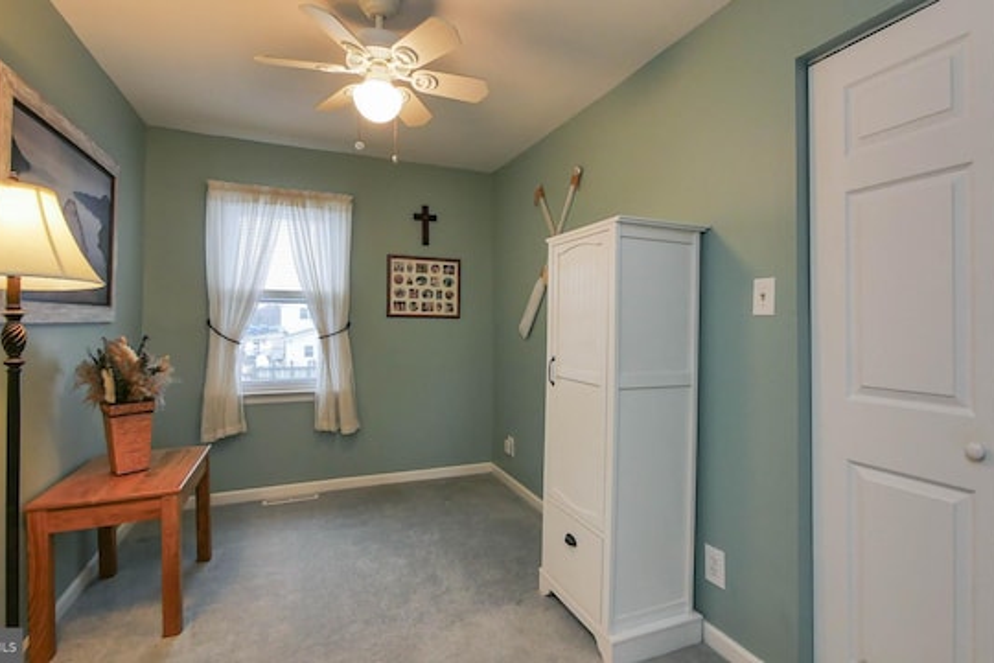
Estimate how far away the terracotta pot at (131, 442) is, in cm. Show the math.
Endpoints: (128, 402), (128, 474)
Real size ≈ 30.4 cm
Size in pixels = 474 − 402 = 72 px
Focal length ≈ 480 px
Depth = focal length × real size ÷ size in pixels = 480 × 30.4 ÷ 72 = 202.7 cm
